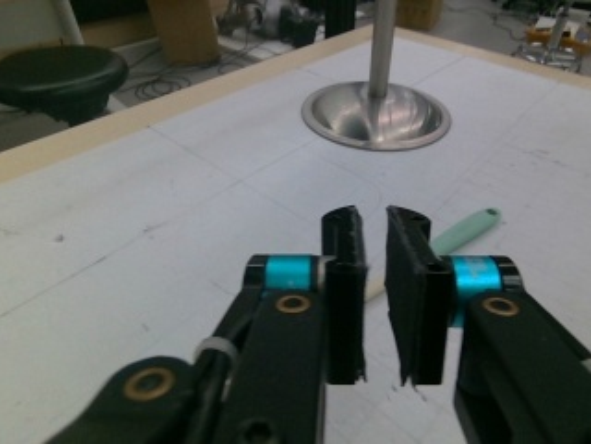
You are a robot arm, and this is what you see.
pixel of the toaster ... Not visible.
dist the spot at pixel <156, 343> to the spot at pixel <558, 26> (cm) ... 239.7
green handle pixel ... <468, 226>
